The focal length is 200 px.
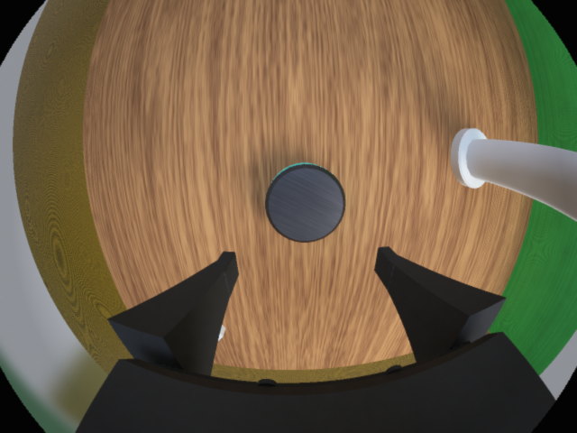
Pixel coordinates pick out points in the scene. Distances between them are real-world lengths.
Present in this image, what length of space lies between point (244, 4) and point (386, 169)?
0.292 meters

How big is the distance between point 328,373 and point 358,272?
2020 millimetres

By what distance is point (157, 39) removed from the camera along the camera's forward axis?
0.165 m

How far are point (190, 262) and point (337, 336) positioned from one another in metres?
0.280

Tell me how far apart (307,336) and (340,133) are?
0.323m

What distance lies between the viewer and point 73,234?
3.803 feet

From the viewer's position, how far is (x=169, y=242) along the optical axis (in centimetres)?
25.9

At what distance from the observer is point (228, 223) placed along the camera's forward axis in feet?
0.815

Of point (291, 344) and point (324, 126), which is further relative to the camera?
point (291, 344)

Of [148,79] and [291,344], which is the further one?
[291,344]

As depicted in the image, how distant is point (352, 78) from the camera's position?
0.629 feet

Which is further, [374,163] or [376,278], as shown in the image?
[376,278]

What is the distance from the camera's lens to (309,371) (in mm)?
1555

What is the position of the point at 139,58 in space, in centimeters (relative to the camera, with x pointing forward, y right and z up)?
(17.3, -22.0, 23.3)

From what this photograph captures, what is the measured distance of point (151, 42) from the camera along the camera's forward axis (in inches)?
6.55

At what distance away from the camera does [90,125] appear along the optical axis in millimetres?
199

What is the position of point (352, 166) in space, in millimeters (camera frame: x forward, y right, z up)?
(225, 76, 59)

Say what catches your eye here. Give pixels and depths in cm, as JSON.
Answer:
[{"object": "can", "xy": [305, 203], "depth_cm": 20.4}]
